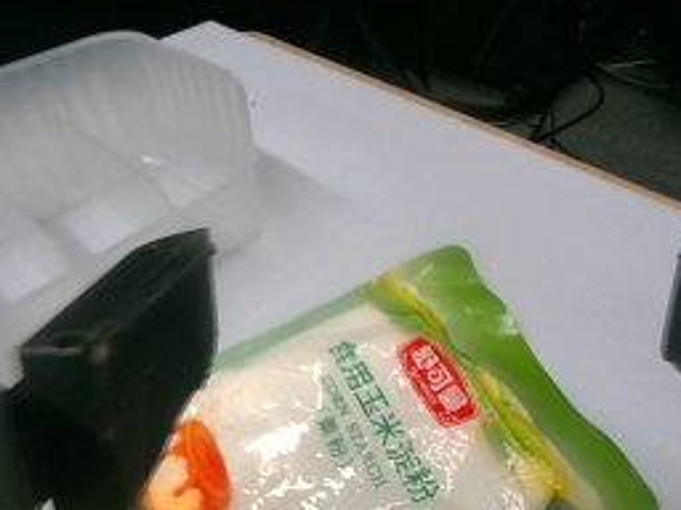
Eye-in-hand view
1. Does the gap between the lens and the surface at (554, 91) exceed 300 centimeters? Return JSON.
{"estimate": false}
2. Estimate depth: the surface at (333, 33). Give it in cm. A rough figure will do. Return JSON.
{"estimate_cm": 151}
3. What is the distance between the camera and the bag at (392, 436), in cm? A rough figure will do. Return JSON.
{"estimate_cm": 22}
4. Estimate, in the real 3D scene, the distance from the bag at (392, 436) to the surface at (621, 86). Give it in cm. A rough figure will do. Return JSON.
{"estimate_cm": 186}
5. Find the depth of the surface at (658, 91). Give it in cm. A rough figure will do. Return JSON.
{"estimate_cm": 170}
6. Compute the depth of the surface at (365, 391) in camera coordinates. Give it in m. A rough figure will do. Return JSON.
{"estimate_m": 0.23}
